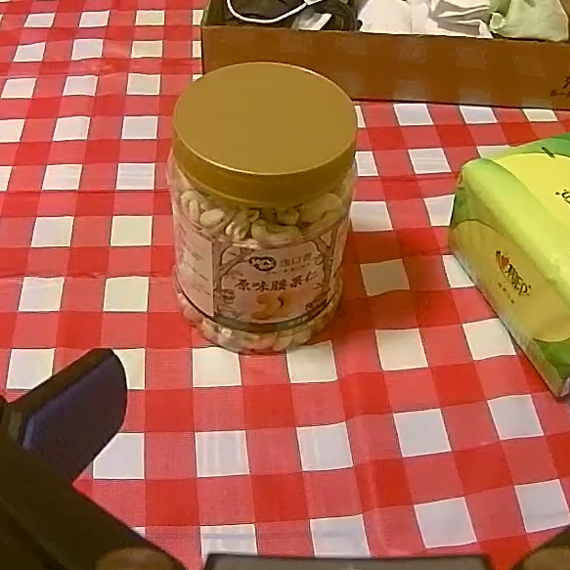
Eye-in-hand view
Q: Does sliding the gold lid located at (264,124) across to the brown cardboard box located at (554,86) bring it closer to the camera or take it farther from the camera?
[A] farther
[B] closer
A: [A] farther
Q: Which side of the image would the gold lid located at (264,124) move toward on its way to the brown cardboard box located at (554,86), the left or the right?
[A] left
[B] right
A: [B] right
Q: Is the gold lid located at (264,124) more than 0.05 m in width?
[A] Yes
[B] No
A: [A] Yes
